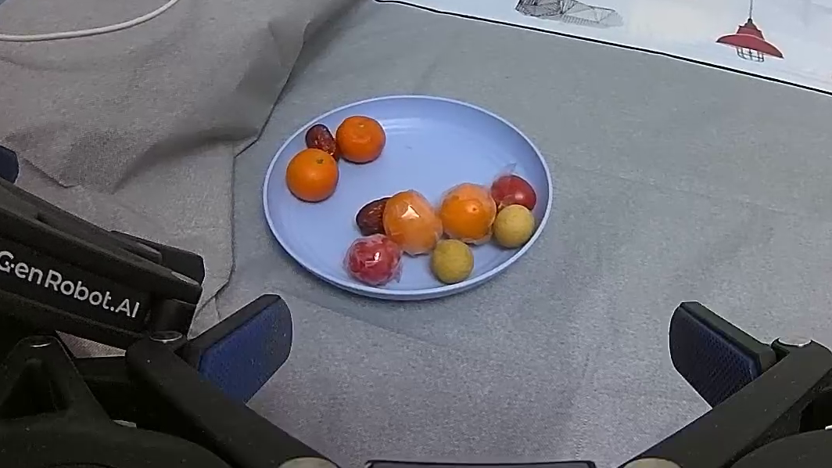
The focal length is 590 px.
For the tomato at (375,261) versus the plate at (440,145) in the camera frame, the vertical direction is down.
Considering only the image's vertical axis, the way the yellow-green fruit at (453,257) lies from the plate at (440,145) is down.
